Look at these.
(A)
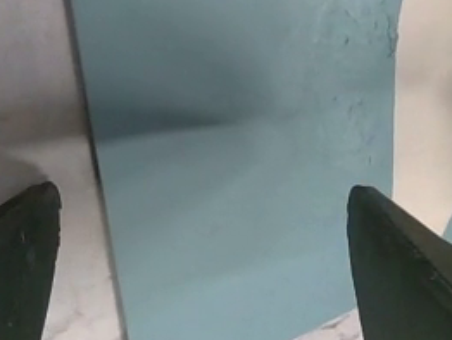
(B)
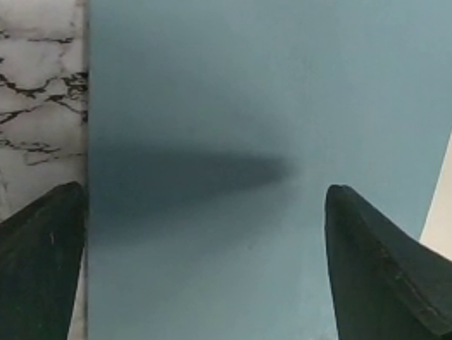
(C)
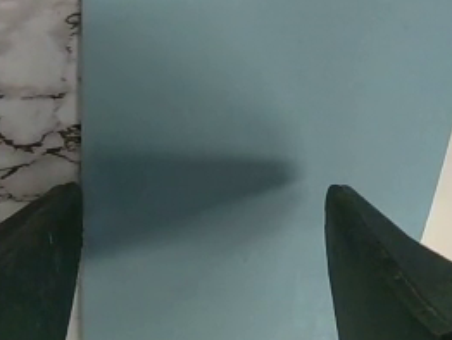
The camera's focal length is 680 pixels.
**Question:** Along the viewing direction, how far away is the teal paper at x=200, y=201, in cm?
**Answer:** The range from the camera to the teal paper at x=200, y=201 is 16.3 centimetres.

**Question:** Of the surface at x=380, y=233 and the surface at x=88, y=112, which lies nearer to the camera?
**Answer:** Of the surface at x=380, y=233 and the surface at x=88, y=112, nearest the camera position is the surface at x=380, y=233.

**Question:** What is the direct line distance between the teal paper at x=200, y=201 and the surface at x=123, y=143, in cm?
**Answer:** The teal paper at x=200, y=201 and the surface at x=123, y=143 sit about 2.4 centimetres from each other.

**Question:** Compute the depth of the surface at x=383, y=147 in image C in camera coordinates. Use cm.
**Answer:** In camera coordinates, the surface at x=383, y=147 in image C has a depth of 17.2 centimetres.

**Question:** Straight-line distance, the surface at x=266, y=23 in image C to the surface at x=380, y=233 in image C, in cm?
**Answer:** A straight line from the surface at x=266, y=23 in image C to the surface at x=380, y=233 in image C would be 6.0 centimetres long.

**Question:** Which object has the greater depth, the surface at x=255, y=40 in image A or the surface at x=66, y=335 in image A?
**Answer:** Between the surface at x=255, y=40 in image A and the surface at x=66, y=335 in image A, the one lying at greater depth is the surface at x=66, y=335 in image A.

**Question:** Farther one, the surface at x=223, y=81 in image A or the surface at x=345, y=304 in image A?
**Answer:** Seen from the camera, of the surface at x=223, y=81 in image A and the surface at x=345, y=304 in image A the further one is the surface at x=345, y=304 in image A.

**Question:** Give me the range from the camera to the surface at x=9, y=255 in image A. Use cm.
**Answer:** The depth of the surface at x=9, y=255 in image A is 11.8 centimetres.

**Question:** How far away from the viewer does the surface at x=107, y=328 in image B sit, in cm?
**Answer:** Looking through the camera, the surface at x=107, y=328 in image B is about 17.2 centimetres away.

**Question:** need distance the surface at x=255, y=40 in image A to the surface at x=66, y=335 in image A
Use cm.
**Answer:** As the crow flies, the surface at x=255, y=40 in image A to the surface at x=66, y=335 in image A is 9.2 centimetres.

